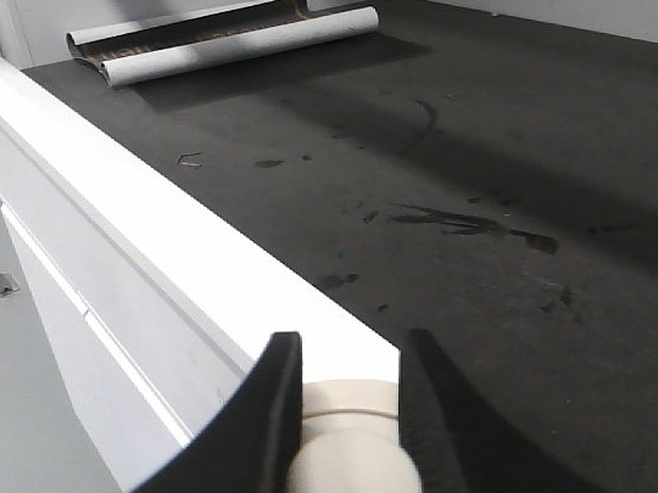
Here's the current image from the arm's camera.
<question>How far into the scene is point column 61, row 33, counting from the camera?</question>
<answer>About 87.6 centimetres.</answer>
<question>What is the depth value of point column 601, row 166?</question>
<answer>About 54.0 centimetres.</answer>
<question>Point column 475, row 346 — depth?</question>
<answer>About 35.1 centimetres.</answer>
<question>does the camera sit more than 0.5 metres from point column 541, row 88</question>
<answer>Yes.</answer>
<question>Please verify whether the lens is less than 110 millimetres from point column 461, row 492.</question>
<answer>Yes.</answer>
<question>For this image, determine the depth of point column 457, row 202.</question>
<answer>About 49.2 centimetres.</answer>
